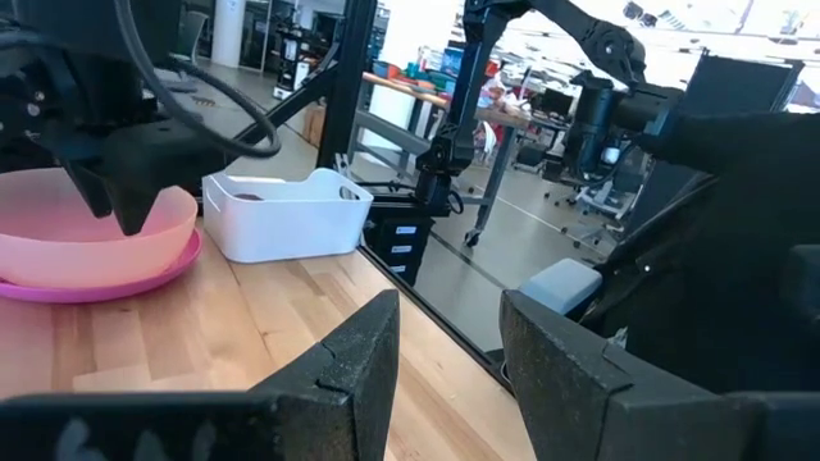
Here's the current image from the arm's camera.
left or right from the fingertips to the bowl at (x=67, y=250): left
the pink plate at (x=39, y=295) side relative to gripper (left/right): left
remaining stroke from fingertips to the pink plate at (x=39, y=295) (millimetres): 184
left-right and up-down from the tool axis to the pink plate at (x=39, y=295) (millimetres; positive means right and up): [-299, -97]
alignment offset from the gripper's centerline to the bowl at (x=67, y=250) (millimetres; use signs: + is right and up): [-277, -64]
